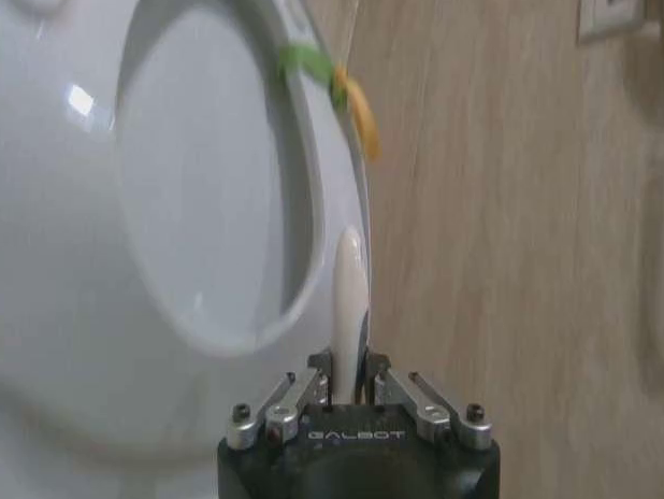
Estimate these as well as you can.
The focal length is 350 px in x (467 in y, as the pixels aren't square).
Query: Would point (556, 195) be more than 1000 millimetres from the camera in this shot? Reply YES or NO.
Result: NO
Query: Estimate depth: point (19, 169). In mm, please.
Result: Looks like 174 millimetres.
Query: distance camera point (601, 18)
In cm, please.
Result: I'd say 62.0 centimetres.
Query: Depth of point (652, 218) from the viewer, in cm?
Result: The camera is 50.3 centimetres from point (652, 218).
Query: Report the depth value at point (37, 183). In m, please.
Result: Approximately 0.180 metres.
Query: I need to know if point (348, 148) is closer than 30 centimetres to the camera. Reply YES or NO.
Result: NO
